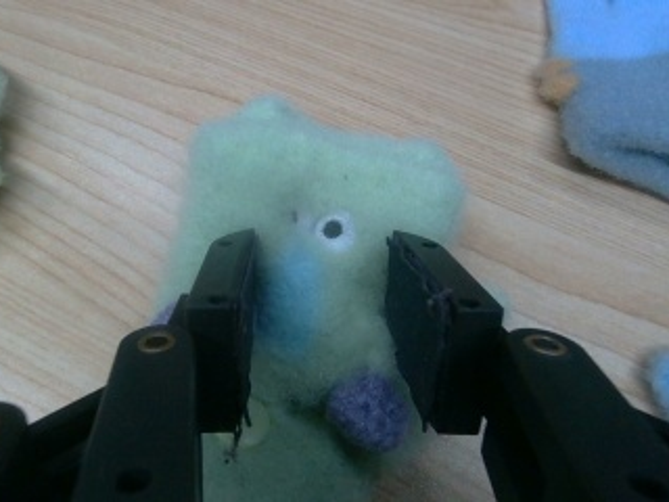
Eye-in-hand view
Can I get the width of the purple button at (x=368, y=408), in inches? 0.5 inches
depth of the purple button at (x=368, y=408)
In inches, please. 3.2 inches
